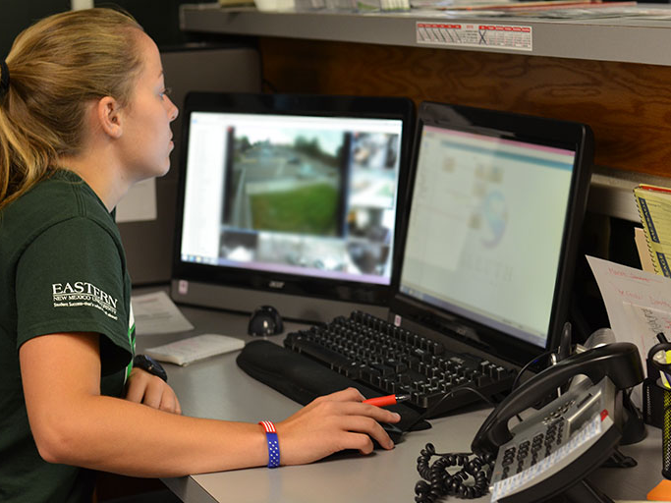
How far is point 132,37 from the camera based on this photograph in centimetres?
120

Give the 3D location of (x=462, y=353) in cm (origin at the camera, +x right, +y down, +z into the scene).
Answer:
(19, 15, 130)

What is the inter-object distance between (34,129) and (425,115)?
651mm

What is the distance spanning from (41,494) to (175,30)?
1351mm

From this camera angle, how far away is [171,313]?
5.53 ft

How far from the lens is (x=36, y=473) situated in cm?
112

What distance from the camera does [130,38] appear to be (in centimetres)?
119

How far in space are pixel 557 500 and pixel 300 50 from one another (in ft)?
4.69

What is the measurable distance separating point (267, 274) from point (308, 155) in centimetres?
25

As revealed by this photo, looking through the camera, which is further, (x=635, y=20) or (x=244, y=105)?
(x=244, y=105)

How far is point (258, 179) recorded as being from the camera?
1700mm

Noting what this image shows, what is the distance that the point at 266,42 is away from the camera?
213cm

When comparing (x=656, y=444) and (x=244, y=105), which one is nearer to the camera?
(x=656, y=444)

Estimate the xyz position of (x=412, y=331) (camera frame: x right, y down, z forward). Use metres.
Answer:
(0.13, 0.13, 1.42)

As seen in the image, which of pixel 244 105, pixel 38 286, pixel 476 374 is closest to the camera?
pixel 38 286

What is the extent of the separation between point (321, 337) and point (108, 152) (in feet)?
1.50

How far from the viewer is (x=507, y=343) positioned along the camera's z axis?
4.16ft

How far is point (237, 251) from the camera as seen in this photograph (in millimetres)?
1711

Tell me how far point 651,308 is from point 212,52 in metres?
1.23

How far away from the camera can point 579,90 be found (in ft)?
4.50

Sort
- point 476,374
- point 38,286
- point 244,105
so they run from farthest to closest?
point 244,105, point 476,374, point 38,286

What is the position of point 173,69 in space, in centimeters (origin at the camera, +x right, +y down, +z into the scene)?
(-36, -40, 187)

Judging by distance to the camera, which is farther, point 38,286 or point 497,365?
point 497,365
